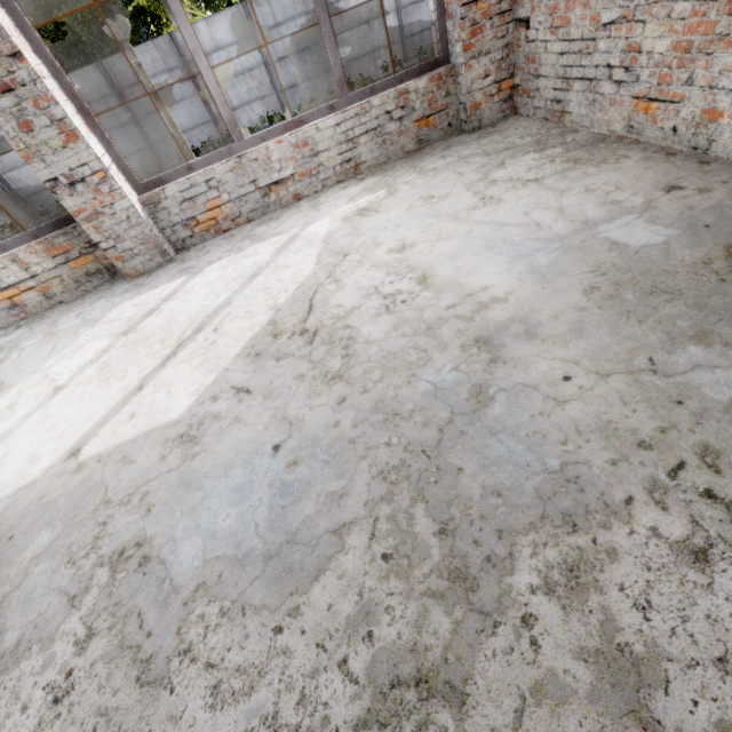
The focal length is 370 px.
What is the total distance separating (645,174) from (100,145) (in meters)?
5.00

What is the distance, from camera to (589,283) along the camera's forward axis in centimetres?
218

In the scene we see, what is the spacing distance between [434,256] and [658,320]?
4.96 feet

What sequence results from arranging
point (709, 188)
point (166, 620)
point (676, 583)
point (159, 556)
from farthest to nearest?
point (709, 188), point (159, 556), point (166, 620), point (676, 583)

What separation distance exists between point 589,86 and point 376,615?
4551 millimetres

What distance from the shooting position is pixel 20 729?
141 cm

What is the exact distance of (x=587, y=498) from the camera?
140 centimetres

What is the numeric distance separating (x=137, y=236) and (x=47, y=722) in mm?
4147

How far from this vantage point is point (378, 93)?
13.9ft

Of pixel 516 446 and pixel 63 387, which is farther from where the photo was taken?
pixel 63 387

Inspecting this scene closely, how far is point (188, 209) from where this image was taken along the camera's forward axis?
14.1 ft

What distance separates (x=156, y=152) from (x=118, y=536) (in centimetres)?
1849

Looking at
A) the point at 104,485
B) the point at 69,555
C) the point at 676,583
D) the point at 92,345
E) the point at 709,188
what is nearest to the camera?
the point at 676,583

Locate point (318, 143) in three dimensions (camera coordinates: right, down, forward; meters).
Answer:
(-0.55, -2.59, 4.26)

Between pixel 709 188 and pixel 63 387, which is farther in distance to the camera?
pixel 63 387

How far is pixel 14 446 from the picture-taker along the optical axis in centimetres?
272

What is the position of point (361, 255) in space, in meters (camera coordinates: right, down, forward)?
(-0.03, -0.96, 3.19)

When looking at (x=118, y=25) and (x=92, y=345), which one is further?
(x=118, y=25)

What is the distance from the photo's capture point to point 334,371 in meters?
2.29

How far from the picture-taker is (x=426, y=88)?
4242mm

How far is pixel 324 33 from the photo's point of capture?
3.77m

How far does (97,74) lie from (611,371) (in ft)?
64.3

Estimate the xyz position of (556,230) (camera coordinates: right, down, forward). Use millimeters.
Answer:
(1369, -974, 2631)
